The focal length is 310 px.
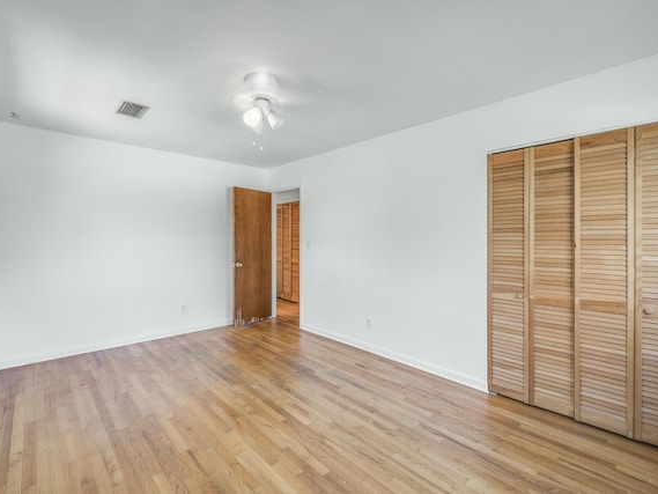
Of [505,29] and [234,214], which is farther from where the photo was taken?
[234,214]

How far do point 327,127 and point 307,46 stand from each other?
1400 millimetres

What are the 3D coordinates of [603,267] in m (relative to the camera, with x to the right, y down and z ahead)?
(1.93, 0.15, 2.25)

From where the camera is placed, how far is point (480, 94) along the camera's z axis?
2.55 meters

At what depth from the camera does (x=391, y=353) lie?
3.44 meters

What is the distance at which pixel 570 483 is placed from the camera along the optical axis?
1742 mm

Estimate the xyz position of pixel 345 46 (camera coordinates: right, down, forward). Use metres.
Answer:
(0.09, -1.23, 1.90)

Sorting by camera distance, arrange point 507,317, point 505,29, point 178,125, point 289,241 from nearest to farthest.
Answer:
point 505,29
point 507,317
point 178,125
point 289,241

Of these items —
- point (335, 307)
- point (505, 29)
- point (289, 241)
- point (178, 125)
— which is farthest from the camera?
point (289, 241)

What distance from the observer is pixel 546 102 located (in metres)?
2.45

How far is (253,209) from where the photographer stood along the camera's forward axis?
15.8 feet

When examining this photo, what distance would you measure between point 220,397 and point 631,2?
362 cm

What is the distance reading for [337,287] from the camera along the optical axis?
4128 millimetres

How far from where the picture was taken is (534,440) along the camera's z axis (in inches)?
82.9

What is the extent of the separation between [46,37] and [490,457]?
3.65 m

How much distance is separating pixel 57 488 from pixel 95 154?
11.1ft

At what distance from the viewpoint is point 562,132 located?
2383mm

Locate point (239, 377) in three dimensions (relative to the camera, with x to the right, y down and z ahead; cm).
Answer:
(-86, 126, 293)

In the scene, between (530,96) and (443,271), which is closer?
(530,96)

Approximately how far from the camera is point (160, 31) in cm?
172

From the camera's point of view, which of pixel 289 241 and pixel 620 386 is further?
pixel 289 241

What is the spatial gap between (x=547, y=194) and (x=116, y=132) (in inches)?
167

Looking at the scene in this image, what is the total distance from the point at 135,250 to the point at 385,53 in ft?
12.1
